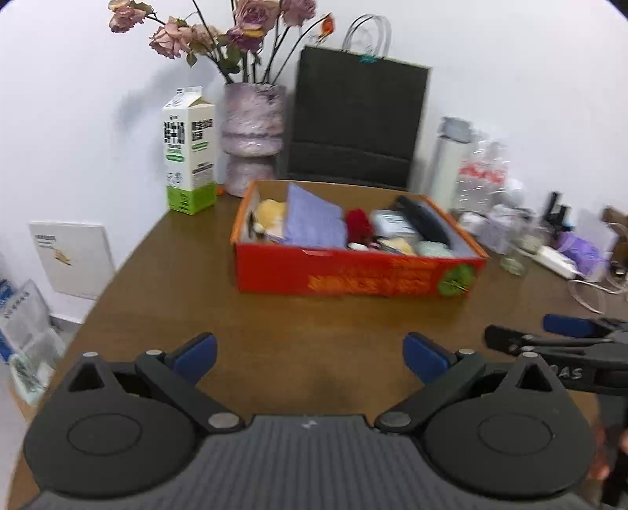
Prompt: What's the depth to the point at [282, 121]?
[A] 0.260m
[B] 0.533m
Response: [B] 0.533m

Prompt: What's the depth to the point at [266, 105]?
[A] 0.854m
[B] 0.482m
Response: [B] 0.482m

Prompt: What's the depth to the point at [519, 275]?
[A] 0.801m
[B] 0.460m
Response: [B] 0.460m

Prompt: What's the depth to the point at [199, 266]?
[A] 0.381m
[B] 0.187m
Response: [A] 0.381m

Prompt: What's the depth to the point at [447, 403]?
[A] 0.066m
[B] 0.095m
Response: [A] 0.066m

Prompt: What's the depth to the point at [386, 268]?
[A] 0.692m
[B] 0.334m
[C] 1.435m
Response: [B] 0.334m

